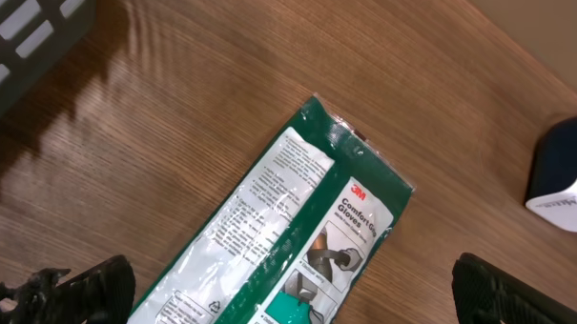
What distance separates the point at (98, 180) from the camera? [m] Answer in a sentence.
Seen from the camera, the point at (98, 180) lies at a depth of 0.231 metres.

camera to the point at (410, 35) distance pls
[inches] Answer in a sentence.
Relative to the camera, the point at (410, 35) sits at a depth of 14.0 inches.

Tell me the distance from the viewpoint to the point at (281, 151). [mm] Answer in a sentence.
In camera coordinates, the point at (281, 151) has a depth of 266 millimetres.

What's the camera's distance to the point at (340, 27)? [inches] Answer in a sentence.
The z-distance from the camera to the point at (340, 27) is 12.9 inches.

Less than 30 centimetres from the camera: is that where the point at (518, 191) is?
no

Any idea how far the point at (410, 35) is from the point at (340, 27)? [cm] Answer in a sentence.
From the point at (410, 35) to the point at (340, 27) it is 9.1 centimetres.

